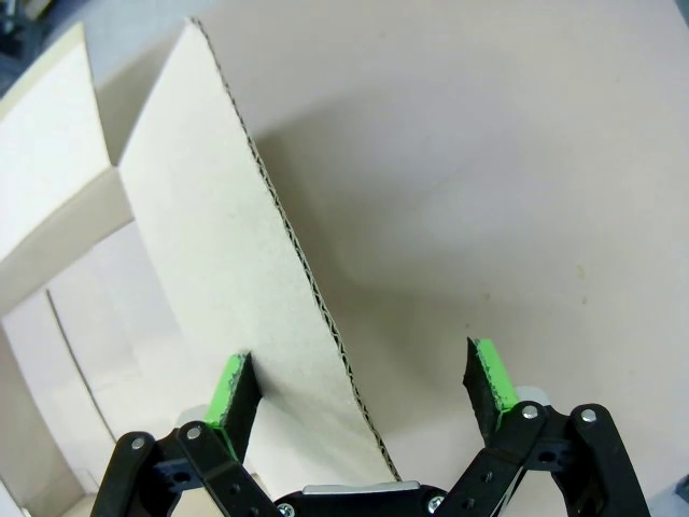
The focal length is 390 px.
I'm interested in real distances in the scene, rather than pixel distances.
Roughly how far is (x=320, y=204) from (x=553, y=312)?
0.190 metres

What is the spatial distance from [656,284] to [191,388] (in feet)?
1.306

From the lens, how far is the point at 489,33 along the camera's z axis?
0.243m

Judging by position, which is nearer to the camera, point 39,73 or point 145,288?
point 39,73

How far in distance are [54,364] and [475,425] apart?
0.420 metres

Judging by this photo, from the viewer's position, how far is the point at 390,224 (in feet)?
0.888

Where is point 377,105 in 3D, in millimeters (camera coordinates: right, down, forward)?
(23, -116, 261)

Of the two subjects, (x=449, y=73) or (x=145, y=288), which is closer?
(x=449, y=73)

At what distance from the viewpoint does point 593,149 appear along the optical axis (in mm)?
243

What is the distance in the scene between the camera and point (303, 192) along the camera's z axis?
0.905 ft

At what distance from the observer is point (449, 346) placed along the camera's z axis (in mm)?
276

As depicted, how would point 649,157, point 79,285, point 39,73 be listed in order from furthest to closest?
point 79,285
point 649,157
point 39,73

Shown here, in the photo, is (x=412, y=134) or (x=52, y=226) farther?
(x=412, y=134)

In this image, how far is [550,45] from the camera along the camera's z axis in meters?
0.237

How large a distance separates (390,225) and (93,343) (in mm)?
294

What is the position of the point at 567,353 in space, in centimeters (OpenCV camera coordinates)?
(17.2, 6.6, 26.4)

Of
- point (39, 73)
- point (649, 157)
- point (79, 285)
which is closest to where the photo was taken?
point (39, 73)

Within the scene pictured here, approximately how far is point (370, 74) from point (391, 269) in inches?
5.59

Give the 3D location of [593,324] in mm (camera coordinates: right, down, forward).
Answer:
(192, 43, 259)

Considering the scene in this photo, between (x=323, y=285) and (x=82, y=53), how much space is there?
231 millimetres

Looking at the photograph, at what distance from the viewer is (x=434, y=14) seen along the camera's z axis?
24.6 centimetres

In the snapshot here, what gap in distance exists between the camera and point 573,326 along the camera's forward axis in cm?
26.1

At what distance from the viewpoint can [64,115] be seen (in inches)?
7.13
